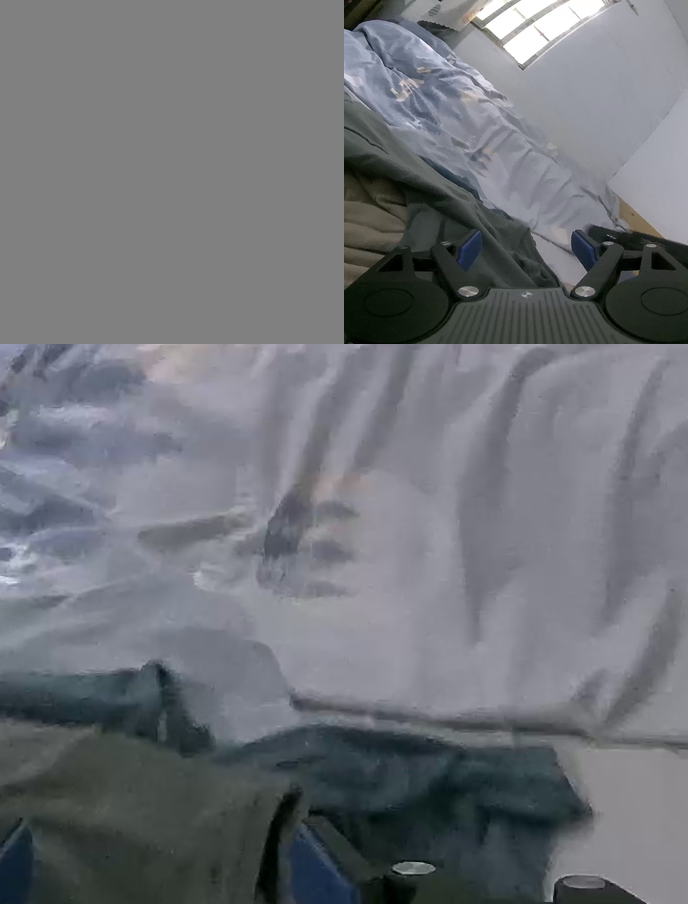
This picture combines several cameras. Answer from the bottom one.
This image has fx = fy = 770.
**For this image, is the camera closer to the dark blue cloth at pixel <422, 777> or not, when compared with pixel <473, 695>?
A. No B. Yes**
B

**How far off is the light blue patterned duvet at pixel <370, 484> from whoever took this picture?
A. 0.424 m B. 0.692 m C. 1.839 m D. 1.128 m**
B

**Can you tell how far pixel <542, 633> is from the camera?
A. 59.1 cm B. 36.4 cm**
A

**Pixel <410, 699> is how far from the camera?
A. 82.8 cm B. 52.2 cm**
B

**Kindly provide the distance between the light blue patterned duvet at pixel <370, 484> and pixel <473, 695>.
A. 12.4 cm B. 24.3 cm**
B

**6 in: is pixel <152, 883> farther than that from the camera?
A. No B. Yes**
B

